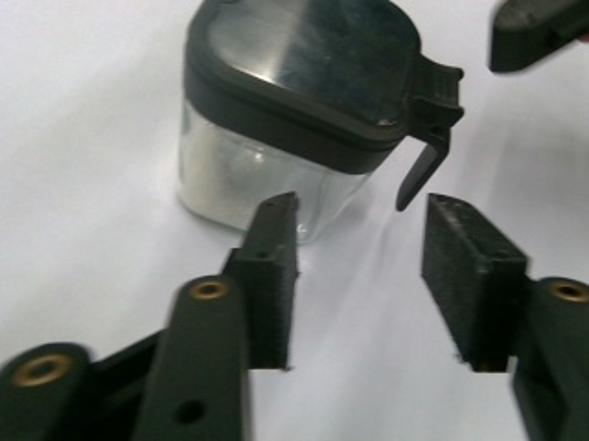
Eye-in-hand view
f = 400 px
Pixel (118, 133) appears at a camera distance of 19.3 centimetres.
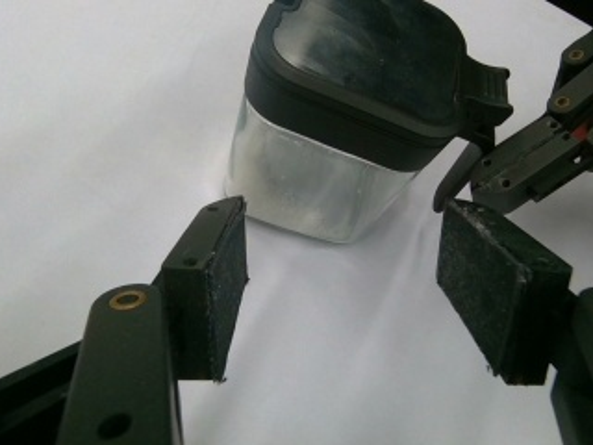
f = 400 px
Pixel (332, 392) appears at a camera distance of 16.5 centimetres.
